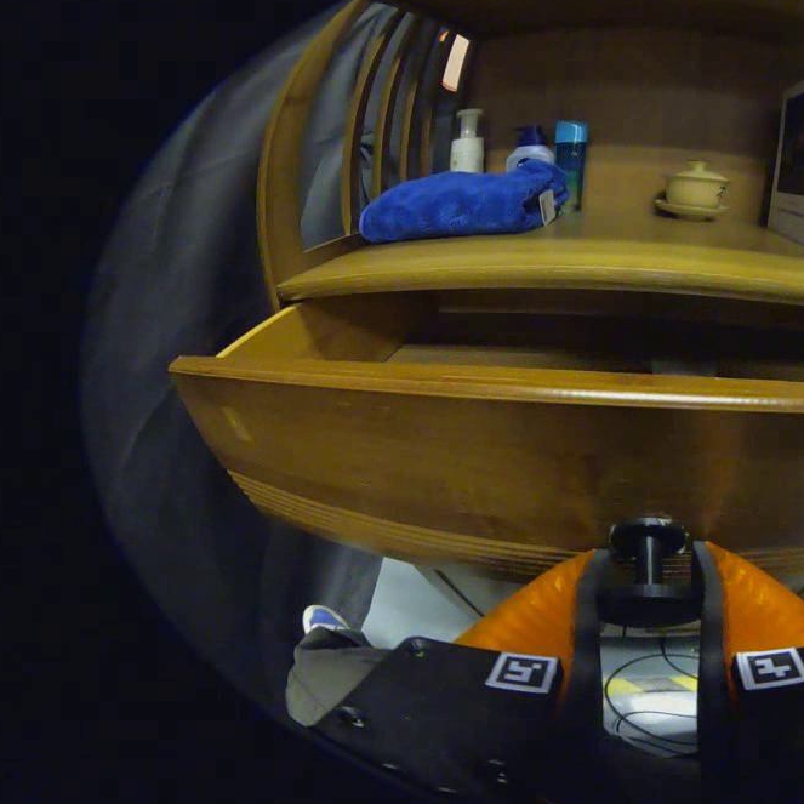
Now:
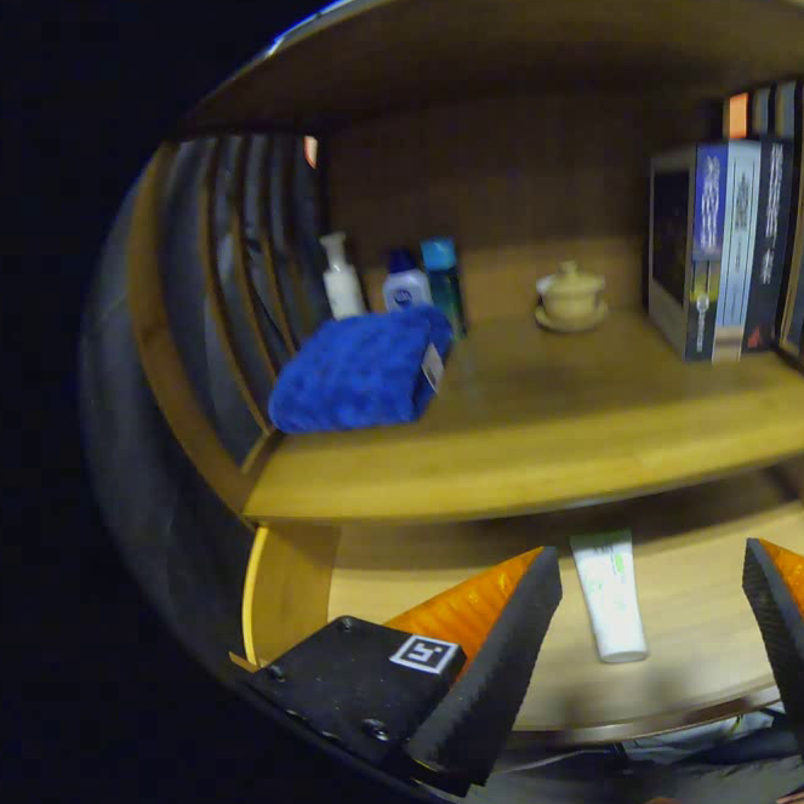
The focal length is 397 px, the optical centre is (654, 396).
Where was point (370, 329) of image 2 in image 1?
[487, 175]
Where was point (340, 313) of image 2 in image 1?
[458, 169]
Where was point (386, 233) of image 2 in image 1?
[519, 118]
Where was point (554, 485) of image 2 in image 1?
[674, 267]
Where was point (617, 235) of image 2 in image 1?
[745, 155]
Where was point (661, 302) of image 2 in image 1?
[785, 205]
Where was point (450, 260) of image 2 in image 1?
[582, 137]
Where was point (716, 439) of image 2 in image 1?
out of view
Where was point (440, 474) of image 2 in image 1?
[534, 253]
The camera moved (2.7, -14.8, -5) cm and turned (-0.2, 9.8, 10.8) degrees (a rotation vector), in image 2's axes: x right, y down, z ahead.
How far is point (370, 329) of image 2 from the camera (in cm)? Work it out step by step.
In image 1: (487, 175)
Lens distortion: too large to triangulate
Depth: about 34.9 cm
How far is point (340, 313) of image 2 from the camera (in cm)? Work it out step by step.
In image 1: (458, 169)
Lens distortion: too large to triangulate
Depth: about 39.0 cm
